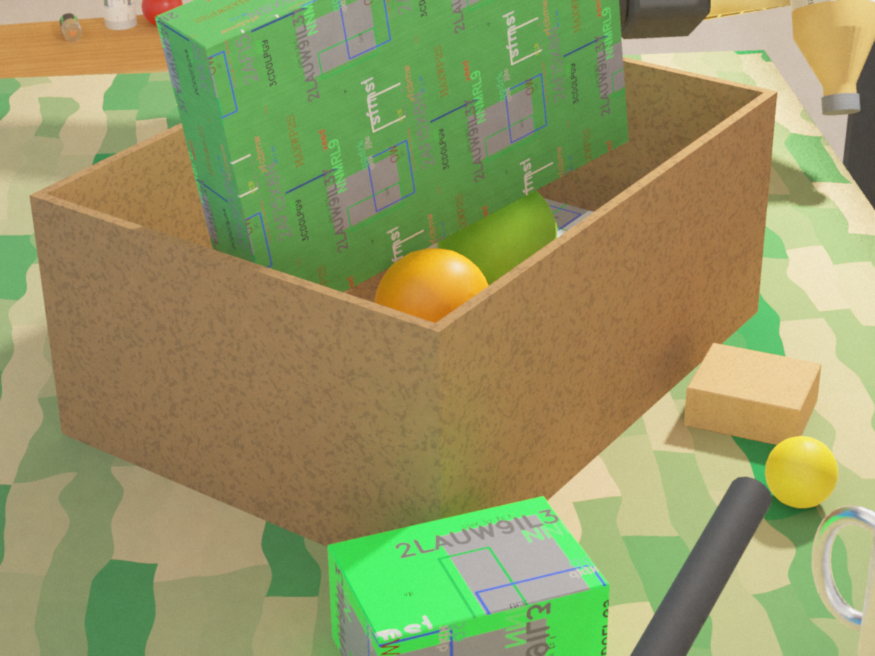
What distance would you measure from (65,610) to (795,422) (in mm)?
460

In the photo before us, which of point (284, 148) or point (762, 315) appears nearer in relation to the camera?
point (284, 148)

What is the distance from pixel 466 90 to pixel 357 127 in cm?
7.8

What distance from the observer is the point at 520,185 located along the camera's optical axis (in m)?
1.106

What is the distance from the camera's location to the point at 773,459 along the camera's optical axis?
104.0cm

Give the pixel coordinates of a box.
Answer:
(752,394)

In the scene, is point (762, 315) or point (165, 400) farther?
point (762, 315)

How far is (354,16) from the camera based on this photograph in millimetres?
969

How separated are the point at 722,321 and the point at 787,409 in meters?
0.132

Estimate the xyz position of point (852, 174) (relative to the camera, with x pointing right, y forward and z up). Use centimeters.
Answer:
(42.8, 180.5, 15.8)

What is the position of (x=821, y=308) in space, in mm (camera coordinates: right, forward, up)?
(279, 1269, 14)

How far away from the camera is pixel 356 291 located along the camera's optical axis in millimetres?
1294

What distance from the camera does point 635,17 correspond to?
136.9 cm

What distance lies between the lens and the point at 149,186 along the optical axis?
1127 mm

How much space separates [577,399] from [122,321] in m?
0.277

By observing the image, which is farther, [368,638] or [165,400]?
[165,400]

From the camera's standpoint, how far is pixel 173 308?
1.015 m

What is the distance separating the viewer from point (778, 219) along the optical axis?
1400mm
